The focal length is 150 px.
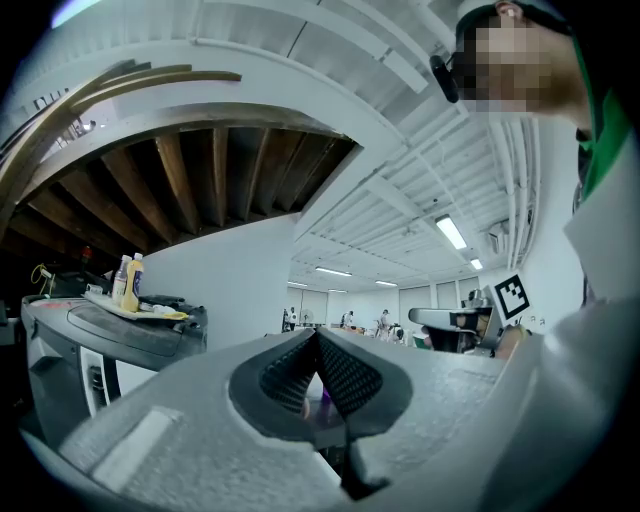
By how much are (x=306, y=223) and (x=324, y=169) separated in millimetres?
852

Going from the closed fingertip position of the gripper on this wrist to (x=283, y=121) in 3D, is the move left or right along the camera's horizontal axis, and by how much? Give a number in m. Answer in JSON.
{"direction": "left", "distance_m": 0.202}

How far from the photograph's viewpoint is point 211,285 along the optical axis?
1.361m

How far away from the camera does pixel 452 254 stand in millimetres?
2987

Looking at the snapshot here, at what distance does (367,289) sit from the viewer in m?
5.419

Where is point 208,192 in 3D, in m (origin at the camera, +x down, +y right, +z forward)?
(-0.459, -0.829, 0.944)

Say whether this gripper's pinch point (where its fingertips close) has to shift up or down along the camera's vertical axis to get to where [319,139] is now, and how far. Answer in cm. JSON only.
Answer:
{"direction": "up", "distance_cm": 93.3}

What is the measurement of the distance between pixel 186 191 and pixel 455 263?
5.598m

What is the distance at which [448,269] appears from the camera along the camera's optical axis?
12.305 ft

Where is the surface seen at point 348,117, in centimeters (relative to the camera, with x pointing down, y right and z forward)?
(-90.6, 19.9, 79.3)

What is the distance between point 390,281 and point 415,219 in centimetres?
342.2

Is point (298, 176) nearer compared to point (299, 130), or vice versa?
point (299, 130)

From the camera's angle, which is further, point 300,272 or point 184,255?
point 300,272

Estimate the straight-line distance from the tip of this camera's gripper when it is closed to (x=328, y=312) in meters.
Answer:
5.750

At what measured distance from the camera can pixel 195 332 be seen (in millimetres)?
452

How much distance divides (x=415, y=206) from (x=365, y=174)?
1.068 meters

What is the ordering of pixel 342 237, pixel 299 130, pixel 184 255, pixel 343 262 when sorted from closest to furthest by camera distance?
pixel 299 130 → pixel 184 255 → pixel 342 237 → pixel 343 262

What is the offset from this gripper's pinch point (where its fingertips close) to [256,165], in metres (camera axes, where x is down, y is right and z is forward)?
(-0.665, -0.440, 0.809)

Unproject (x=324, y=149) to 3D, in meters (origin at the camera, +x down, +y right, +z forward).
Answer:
(-0.845, 0.048, 1.084)

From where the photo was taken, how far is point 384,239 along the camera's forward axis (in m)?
2.773

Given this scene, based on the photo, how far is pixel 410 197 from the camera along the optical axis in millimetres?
1755

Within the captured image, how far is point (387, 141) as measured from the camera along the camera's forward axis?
916mm

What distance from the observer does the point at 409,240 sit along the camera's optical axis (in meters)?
2.700

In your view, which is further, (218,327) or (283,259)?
(283,259)

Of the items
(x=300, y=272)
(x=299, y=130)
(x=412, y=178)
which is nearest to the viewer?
(x=299, y=130)

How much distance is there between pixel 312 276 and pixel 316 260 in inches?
28.77

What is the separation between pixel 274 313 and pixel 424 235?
110.61 inches
